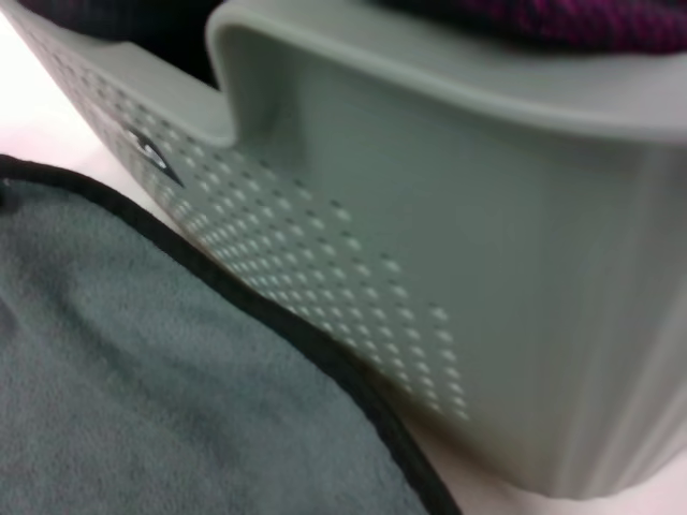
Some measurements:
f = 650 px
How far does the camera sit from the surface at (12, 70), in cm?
45.8 cm.
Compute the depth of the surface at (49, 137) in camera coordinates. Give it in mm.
405 mm.
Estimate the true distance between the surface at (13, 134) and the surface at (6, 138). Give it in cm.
0.5 cm.
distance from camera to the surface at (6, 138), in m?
0.413 m.
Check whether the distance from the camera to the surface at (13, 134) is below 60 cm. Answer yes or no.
Yes.
